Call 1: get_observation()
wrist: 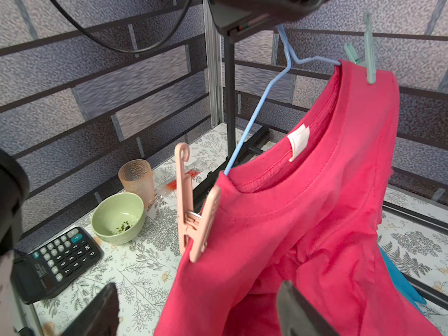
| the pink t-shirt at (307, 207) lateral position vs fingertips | Right 11.3 centimetres |
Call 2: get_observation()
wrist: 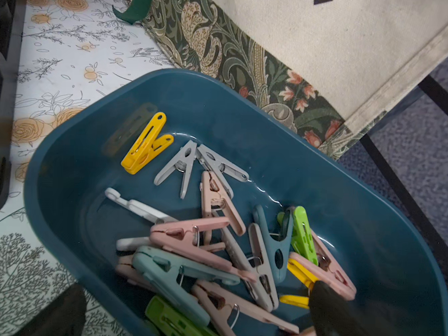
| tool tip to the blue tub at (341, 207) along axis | 8.6 centimetres |
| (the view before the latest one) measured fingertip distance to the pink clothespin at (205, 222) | 7.7 centimetres |
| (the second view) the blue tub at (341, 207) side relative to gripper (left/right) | Right |
